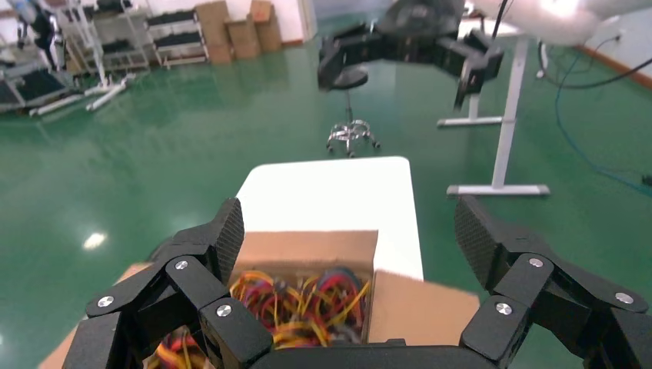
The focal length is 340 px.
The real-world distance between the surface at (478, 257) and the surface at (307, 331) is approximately 0.251 m.
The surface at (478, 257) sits 0.132 m from the camera.
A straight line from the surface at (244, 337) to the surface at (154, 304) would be 0.037 m long.
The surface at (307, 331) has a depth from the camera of 0.338 m.
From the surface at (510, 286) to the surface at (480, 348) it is 0.028 m.
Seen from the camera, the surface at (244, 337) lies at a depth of 0.078 m.
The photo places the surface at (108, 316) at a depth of 0.086 m.
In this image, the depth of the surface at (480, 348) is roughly 0.072 m.
